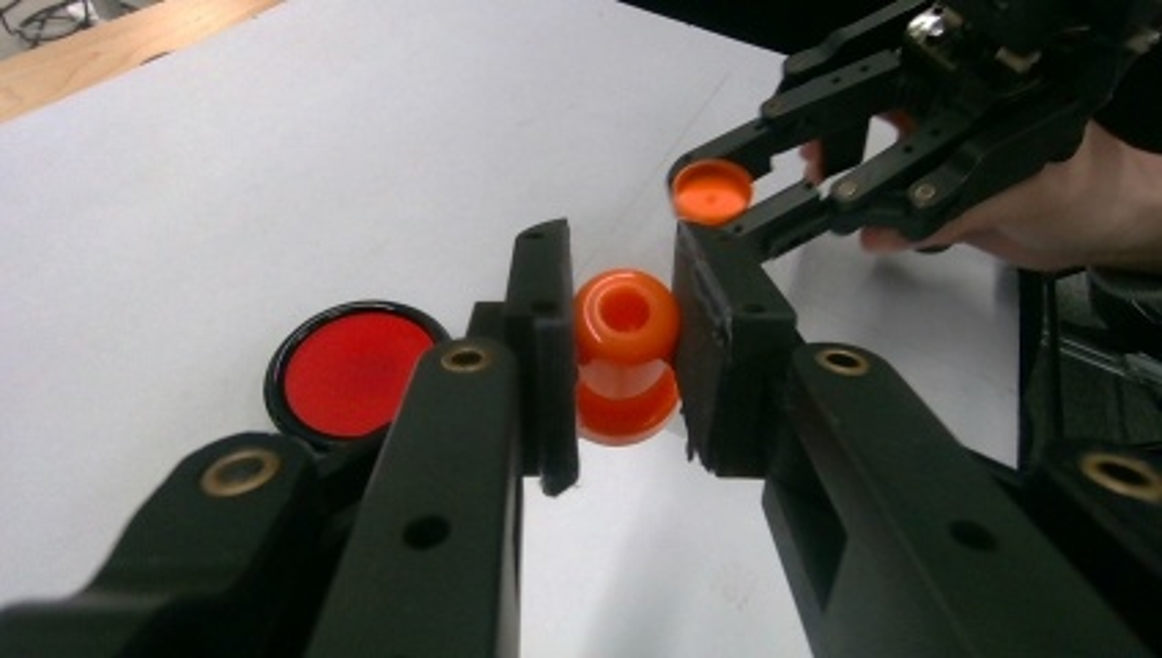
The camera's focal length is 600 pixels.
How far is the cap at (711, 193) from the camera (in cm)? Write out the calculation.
Actual size ≈ 2.7 cm
Edge pixels: (672, 193), (752, 193)
Size in pixels = 752 - 672 = 80 px
Distance from the camera = focal length × actual size / size in pixels = 600 × 2.7 / 80 = 20.2 cm
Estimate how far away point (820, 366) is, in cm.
7.5
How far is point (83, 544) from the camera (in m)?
0.183
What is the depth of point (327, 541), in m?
0.064
